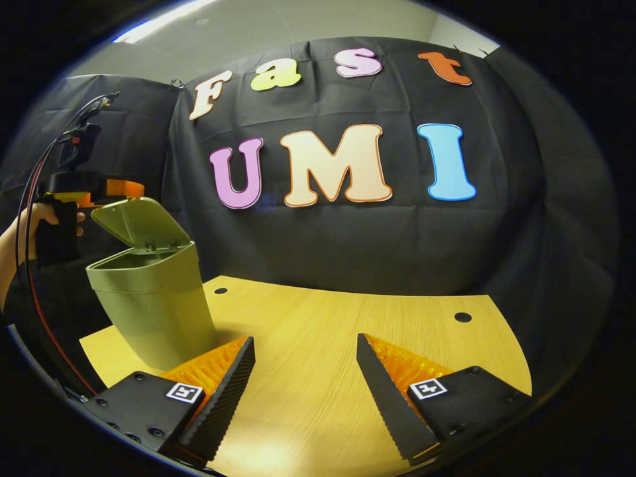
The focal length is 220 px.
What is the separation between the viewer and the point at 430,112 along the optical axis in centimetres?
53.5

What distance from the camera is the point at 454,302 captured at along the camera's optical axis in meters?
0.579

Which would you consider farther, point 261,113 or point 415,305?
point 261,113

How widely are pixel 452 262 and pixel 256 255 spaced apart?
711 mm

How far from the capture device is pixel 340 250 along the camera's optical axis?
717 millimetres

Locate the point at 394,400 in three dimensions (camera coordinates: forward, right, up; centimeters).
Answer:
(6.4, 3.6, -7.7)

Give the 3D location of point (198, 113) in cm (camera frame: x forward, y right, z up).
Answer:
(82.6, -58.8, 75.9)

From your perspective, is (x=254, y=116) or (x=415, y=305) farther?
(x=254, y=116)

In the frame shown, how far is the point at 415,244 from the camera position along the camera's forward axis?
0.633 m

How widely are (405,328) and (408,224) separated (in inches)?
13.56

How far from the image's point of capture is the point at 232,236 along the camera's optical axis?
849mm

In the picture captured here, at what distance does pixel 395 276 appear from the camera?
0.675m

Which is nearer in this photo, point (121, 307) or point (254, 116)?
point (121, 307)

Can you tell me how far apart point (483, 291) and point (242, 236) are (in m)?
0.950

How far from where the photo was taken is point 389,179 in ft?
2.046

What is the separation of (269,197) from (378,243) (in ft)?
1.375

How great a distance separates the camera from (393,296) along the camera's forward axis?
67.5cm

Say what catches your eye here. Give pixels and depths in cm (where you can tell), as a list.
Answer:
- red cable (40, 307)
- wooden table (345, 330): 50.5 cm
- green bin (156, 311): 24.6 cm
